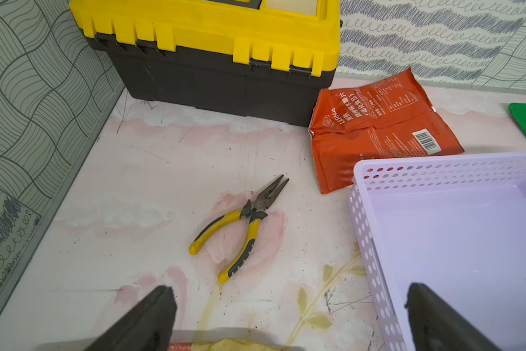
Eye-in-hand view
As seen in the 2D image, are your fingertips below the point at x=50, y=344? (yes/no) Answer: no
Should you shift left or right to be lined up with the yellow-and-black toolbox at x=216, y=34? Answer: left
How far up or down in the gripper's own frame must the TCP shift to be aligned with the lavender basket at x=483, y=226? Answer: down 0.164m
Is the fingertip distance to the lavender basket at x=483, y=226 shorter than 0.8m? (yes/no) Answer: yes
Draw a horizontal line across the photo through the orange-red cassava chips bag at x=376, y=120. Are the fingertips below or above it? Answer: below
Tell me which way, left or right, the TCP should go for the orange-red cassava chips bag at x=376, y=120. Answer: right
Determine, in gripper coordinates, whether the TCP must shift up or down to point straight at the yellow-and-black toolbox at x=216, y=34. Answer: up
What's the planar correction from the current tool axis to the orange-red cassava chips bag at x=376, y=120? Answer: right 0.160m, down 0.058m
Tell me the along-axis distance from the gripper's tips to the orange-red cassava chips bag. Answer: 0.376m
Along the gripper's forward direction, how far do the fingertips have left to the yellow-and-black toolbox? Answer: 0.285m
